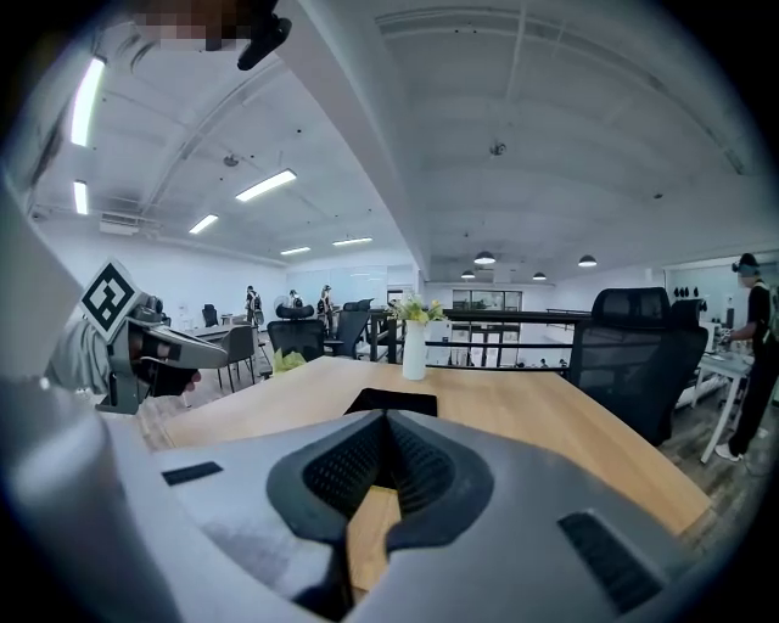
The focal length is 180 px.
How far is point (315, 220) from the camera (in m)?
4.486
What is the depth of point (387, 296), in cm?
549.9
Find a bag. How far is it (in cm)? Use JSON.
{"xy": [393, 402], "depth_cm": 52.0}
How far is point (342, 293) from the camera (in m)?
5.633
